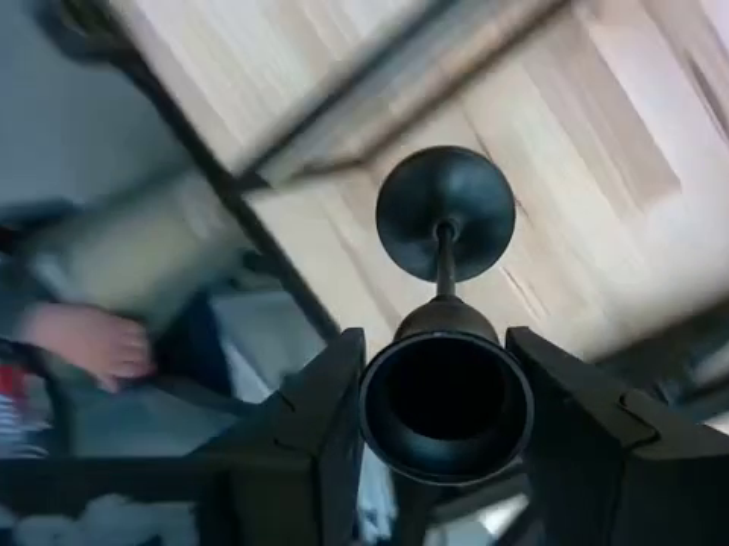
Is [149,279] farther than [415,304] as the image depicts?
Yes

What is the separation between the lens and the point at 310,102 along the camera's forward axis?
14.66 inches

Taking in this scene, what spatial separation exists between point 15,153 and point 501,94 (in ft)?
5.26

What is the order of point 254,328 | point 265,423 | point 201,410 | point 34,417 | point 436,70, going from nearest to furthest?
point 265,423 < point 436,70 < point 34,417 < point 201,410 < point 254,328

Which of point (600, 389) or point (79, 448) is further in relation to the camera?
point (79, 448)

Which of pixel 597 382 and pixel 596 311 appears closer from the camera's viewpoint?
pixel 597 382

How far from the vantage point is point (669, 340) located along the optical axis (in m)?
0.33

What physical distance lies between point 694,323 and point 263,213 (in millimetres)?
336

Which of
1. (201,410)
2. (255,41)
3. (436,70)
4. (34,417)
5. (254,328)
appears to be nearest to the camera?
(436,70)

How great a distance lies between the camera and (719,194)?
313 mm

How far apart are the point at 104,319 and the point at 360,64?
0.58 meters

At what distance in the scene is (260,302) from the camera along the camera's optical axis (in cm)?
151.0

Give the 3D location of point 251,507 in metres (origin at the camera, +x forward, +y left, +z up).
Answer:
(0.043, 0.010, -0.020)

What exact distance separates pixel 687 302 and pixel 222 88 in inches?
15.00

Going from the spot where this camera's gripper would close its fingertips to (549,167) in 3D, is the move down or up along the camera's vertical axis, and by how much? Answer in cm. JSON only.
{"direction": "up", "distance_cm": 9.3}

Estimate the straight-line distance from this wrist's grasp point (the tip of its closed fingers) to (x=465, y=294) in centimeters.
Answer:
28.2

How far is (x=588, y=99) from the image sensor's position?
32.0 cm

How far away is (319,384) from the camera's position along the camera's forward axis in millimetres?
78

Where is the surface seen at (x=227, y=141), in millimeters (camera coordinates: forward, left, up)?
(405, 109, 105)

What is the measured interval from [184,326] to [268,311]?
1.933ft

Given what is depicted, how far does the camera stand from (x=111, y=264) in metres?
0.74

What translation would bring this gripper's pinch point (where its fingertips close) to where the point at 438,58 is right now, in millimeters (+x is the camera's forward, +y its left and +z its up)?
(232, -34, 168)

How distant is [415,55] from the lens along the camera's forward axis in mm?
344

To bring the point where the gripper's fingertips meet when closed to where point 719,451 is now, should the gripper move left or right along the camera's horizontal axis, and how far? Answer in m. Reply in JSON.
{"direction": "right", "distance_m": 0.023}

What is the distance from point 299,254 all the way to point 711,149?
1.012 ft

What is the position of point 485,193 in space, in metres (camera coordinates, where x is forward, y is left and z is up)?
(0.179, -0.044, 0.029)

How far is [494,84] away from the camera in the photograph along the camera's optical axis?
335 mm
